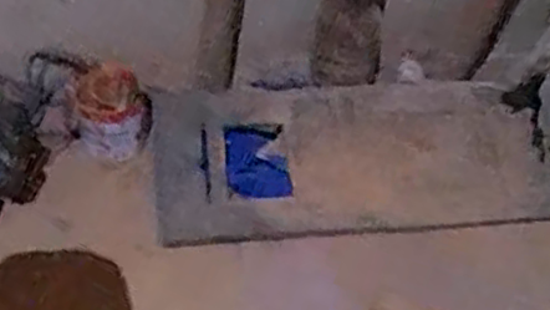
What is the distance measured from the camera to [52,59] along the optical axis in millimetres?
1320

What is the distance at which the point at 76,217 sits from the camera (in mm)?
1239

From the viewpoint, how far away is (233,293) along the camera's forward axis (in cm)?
116.4

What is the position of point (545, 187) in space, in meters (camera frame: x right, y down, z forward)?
(0.400, 0.048, 1.257)

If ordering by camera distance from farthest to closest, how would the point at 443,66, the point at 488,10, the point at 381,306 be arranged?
the point at 443,66 → the point at 488,10 → the point at 381,306

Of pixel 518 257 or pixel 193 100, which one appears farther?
pixel 193 100

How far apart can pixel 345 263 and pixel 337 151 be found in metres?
0.189

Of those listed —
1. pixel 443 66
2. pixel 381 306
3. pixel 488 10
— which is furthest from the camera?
pixel 443 66

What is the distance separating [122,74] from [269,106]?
0.230 meters

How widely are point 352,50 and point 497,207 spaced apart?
31.6 cm

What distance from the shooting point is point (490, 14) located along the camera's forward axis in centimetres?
124.9

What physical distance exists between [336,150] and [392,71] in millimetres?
167

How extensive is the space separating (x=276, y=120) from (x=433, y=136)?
239 millimetres

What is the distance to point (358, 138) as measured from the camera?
4.213 feet

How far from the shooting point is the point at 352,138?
1.291 meters

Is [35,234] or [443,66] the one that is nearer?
[35,234]

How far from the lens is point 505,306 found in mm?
1118

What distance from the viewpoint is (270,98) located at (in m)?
1.309

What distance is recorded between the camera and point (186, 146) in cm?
128.9

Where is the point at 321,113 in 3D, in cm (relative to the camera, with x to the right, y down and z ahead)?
(7.2, -6.3, 130.4)

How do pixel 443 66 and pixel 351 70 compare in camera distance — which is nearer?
pixel 351 70

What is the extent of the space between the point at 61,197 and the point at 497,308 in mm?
646

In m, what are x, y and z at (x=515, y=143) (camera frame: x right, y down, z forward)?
(0.368, -0.017, 1.299)
